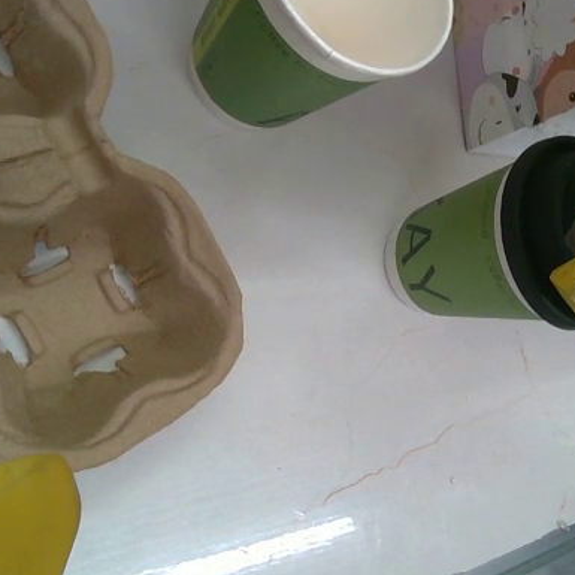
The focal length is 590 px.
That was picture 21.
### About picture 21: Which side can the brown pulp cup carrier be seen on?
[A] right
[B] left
B

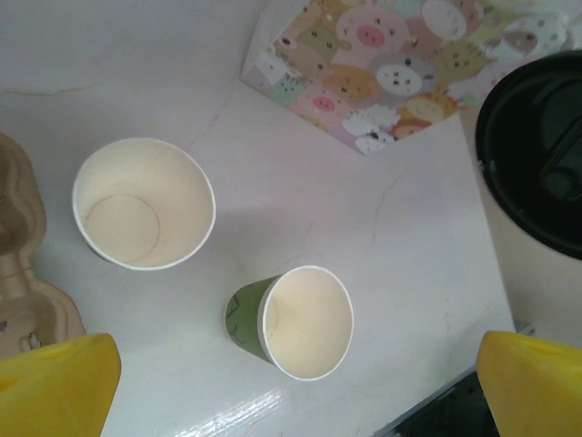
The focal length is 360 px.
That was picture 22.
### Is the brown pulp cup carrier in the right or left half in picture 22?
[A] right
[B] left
B

